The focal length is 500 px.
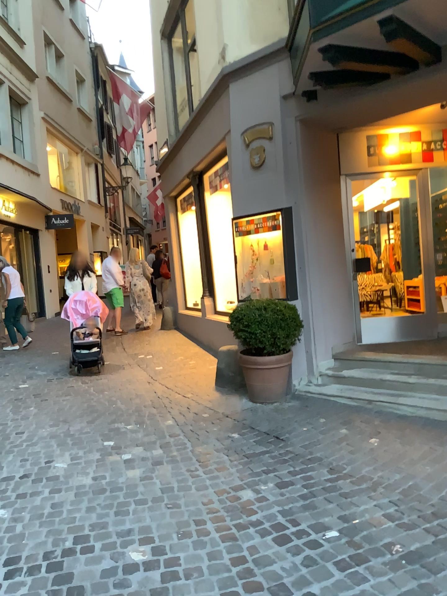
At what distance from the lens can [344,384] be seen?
4.91m

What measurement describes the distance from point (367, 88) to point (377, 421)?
115 inches

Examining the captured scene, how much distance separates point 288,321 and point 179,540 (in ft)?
8.47

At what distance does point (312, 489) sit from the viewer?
298 cm

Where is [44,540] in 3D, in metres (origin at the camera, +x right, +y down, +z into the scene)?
(-0.91, 1.27, 2.54)

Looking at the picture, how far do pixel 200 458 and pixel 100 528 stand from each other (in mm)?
1034

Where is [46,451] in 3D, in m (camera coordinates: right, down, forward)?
(-1.33, 1.21, 3.74)

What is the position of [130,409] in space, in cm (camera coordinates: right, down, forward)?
(-89, 114, 477)

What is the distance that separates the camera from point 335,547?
7.80 ft

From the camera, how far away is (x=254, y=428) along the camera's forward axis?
4.13m

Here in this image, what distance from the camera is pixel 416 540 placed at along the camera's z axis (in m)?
2.40

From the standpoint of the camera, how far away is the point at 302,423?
417 cm

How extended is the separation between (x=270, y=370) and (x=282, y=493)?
184 cm

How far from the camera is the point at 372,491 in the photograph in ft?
9.57

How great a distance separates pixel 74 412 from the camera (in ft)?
15.5

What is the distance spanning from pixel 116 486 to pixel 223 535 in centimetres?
90

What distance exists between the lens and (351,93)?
4.52 m
